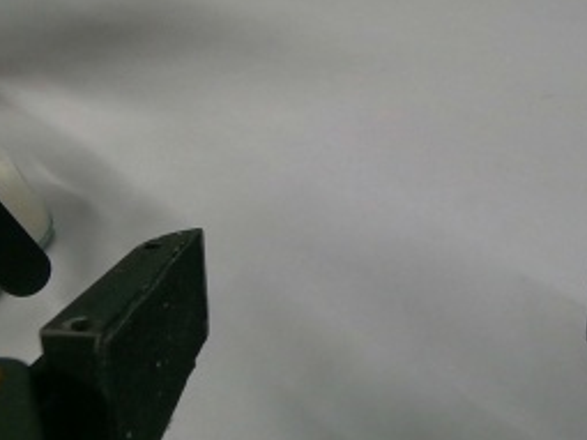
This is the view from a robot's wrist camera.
**Question:** How far away does the spot at pixel (201, 420) sit from the point where this was shot (centimeters)? Return JSON.
**Answer:** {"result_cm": 14.1}

**Question:** How far back from the lens is the spot at pixel (86, 314) (centimeters)? Return JSON.
**Answer:** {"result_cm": 7.0}

**Question:** Identify the one closer to the camera: the spot at pixel (309, 427) or the spot at pixel (496, 56). Return JSON.
**Answer:** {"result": "spot at pixel (309, 427)"}

**Question:** How much distance separates the camera from the spot at pixel (427, 12) (centimeters)? Return JSON.
**Answer:** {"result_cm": 30.3}

**Question:** Tell me how far into the scene the spot at pixel (318, 155) sits, measured from the camera. Give it in centimeters. Return JSON.
**Answer:** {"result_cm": 21.7}

**Question:** What's the distance to the spot at pixel (24, 236) from the camera position (centimeters)? Return JSON.
**Answer:** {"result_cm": 16.1}

**Question:** Kindly provide the distance between the spot at pixel (496, 56) and the spot at pixel (86, 314). Give it in centimeters. Return JSON.
**Answer:** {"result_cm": 24.6}

